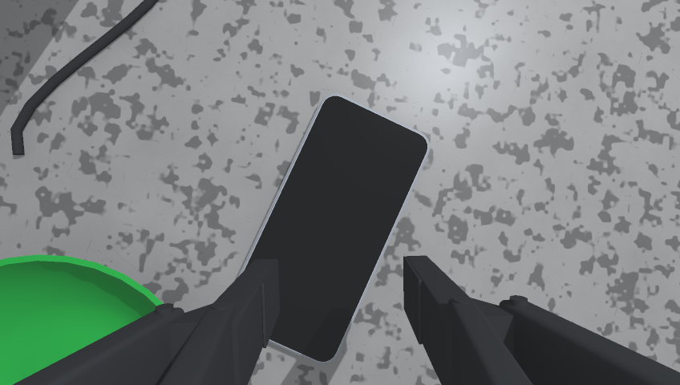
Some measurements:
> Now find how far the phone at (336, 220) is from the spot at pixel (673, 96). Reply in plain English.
About 23.1 cm, straight-line.
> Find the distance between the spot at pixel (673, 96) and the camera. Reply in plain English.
I'd estimate 25.5 cm.
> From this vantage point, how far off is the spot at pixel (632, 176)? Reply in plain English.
About 25.2 cm.
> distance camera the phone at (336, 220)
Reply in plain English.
23.1 cm or so.
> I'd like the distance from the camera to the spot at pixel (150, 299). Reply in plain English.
Estimated at 19.4 cm.
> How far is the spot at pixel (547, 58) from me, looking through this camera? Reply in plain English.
Roughly 25.1 cm from the viewpoint.
